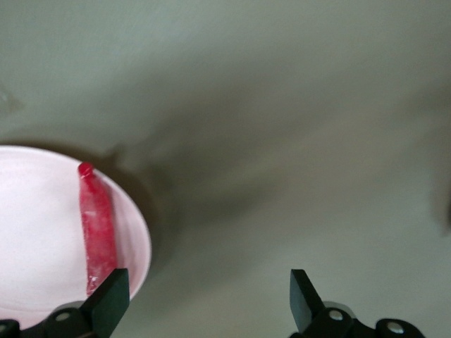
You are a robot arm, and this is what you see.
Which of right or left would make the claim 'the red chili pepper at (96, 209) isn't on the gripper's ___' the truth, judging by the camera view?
Right.
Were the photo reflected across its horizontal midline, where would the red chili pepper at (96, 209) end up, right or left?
Left.
